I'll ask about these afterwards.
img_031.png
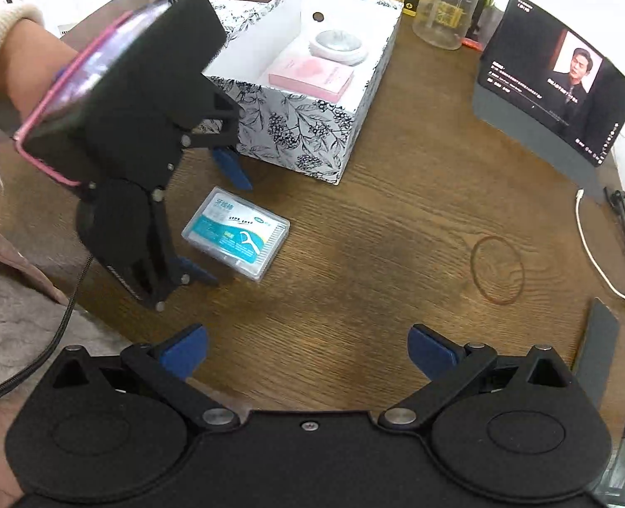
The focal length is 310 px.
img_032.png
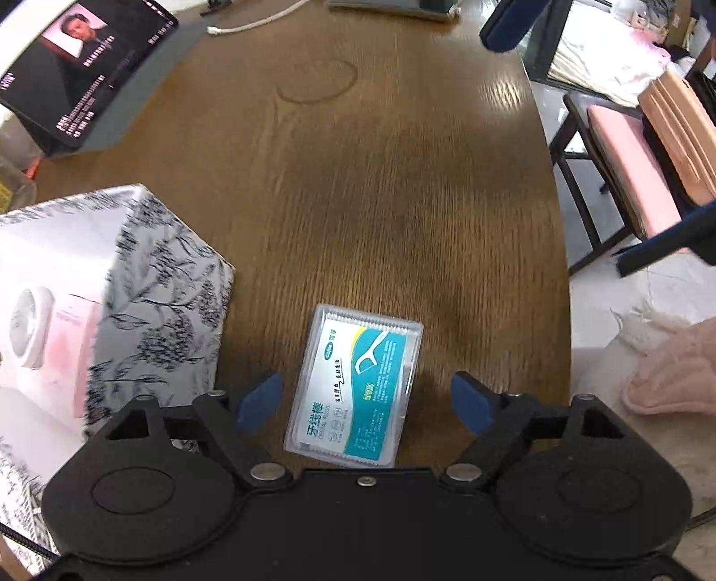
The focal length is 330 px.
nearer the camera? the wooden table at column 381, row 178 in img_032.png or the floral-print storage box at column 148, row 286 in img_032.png floral-print storage box
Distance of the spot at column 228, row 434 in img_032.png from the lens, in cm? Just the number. 7.2
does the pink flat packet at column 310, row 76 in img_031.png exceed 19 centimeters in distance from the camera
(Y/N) Y
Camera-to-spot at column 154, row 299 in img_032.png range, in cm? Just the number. 11.7
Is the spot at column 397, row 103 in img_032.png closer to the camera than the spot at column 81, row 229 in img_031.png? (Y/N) N
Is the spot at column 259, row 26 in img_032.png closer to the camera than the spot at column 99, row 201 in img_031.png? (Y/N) N
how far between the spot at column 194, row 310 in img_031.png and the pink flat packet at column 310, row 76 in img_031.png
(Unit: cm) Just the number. 29.6
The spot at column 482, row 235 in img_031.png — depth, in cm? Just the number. 29.3
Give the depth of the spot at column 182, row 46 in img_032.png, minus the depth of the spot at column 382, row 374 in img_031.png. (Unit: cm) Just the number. 5.9
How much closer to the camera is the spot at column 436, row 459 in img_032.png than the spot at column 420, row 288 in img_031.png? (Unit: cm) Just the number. 12.6
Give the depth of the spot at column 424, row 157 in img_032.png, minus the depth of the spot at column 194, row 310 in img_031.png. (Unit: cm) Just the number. -5.7
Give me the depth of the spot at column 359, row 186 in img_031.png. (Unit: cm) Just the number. 30.2
